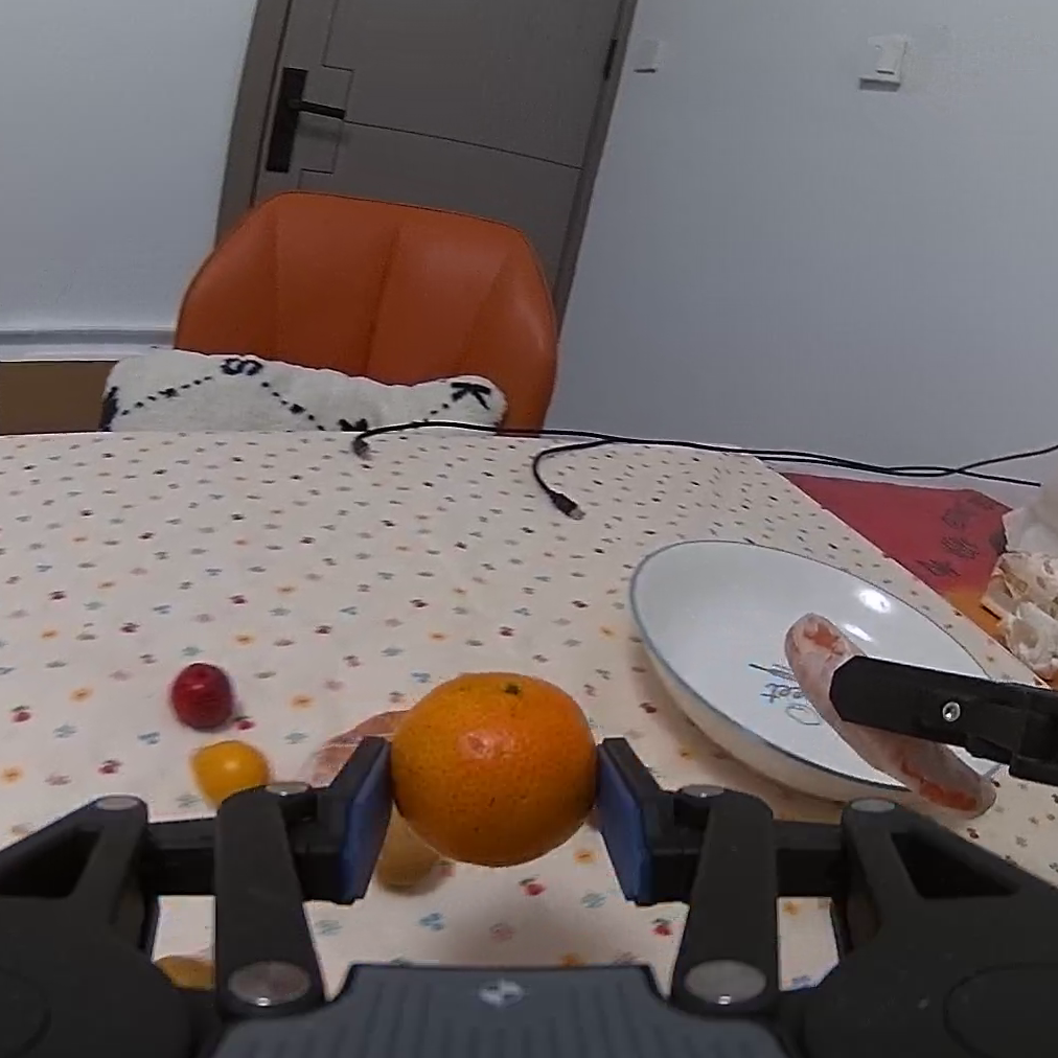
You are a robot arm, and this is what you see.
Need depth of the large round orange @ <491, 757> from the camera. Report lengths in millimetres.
138 mm
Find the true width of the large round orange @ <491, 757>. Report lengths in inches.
1.5 in
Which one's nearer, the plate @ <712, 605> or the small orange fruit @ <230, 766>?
the small orange fruit
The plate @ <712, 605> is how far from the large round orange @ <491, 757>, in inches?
12.0 in
